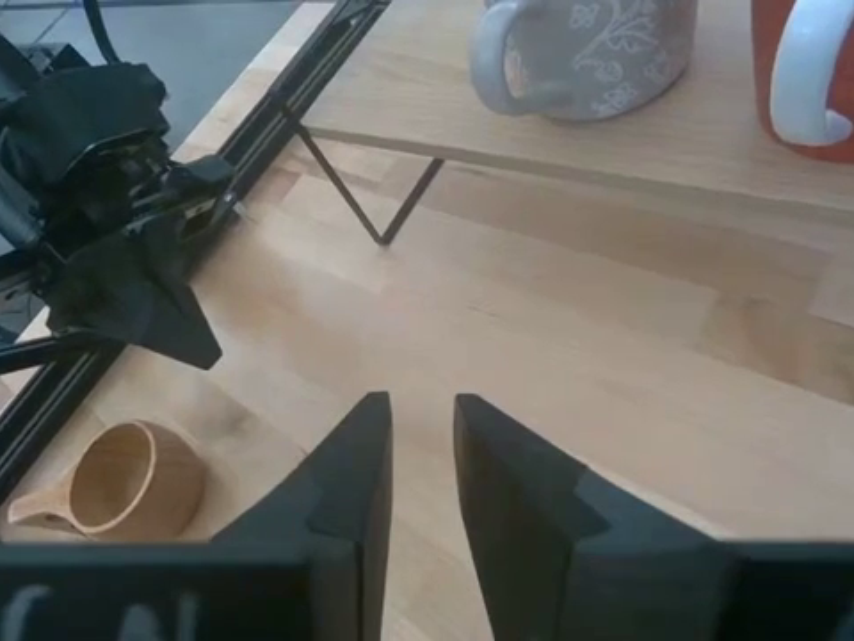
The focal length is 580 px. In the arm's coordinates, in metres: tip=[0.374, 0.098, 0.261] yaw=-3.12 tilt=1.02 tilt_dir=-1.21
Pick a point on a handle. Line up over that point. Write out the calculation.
Handle: pixel (810, 125)
Where the gripper would land: (635, 596)
Offset right in the image ~ 0.104 m
Offset up in the image ~ 0.110 m
Image right, in the arm's axes = (cos(yaw), sin(yaw)) = (cos(-3.12), sin(-3.12)) = (-1.000, -0.022)
Image up, in the arm's axes = (-sin(yaw), cos(yaw)) = (0.022, -1.000)
Move = offset right * image right + offset up * image up = 0.104 * (-1.000, -0.022) + 0.110 * (0.022, -1.000) = (-0.102, -0.112) m
Target = tip + move = (0.374, 0.098) + (-0.102, -0.112) = (0.272, -0.014) m
Distance to move = sqrt((-0.102)**2 + (-0.112)**2) = 0.151 m
Lined up already (within 0.02 m)? 0.151 >= 0.02, so no
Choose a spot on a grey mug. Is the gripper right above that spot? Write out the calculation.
Grey mug: pixel (572, 59)
Where the gripper would land: (635, 596)
Offset right in the image ~ 0.042 m (measured parallel to the ground, though from here the point appears left of the landing spot)
Offset up in the image ~ 0.196 m
Image right, in the arm's axes = (cos(yaw), sin(yaw)) = (cos(-3.12), sin(-3.12)) = (-1.000, -0.022)
Image up, in the arm's axes = (-sin(yaw), cos(yaw)) = (0.022, -1.000)
Move = offset right * image right + offset up * image up = 0.042 * (-1.000, -0.022) + 0.196 * (0.022, -1.000) = (-0.038, -0.197) m
Target = tip + move = (0.374, 0.098) + (-0.038, -0.197) = (0.336, -0.099) m
Distance to move = sqrt((-0.038)**2 + (-0.197)**2) = 0.201 m
Lined up (within 0.02 m)? 0.201 >= 0.02, so no
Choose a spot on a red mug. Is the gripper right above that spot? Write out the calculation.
Red mug: pixel (829, 43)
Where the gripper would land: (635, 596)
Offset right in the image ~ 0.109 m
Offset up in the image ~ 0.115 m
Image right, in the arm's axes = (cos(yaw), sin(yaw)) = (cos(-3.12), sin(-3.12)) = (-1.000, -0.022)
Image up, in the arm's axes = (-sin(yaw), cos(yaw)) = (0.022, -1.000)
Move = offset right * image right + offset up * image up = 0.109 * (-1.000, -0.022) + 0.115 * (0.022, -1.000) = (-0.106, -0.117) m
Target = tip + move = (0.374, 0.098) + (-0.106, -0.117) = (0.268, -0.019) m
Distance to move = sqrt((-0.106)**2 + (-0.117)**2) = 0.158 m
Lined up (within 0.02 m)? 0.158 >= 0.02, so no
